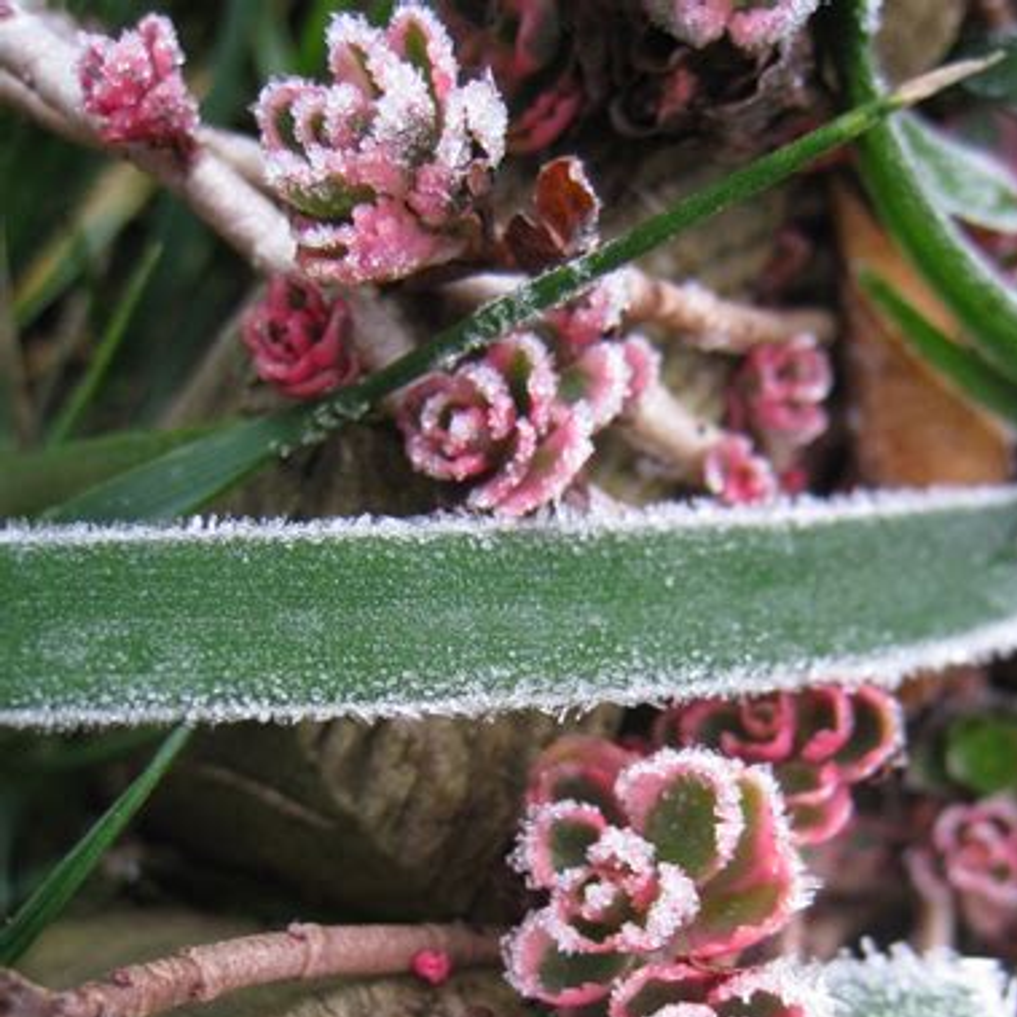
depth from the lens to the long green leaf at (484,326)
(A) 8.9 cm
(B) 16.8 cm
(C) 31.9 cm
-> B
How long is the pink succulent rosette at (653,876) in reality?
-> 2.1 cm
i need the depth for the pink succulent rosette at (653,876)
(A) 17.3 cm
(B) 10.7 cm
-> A
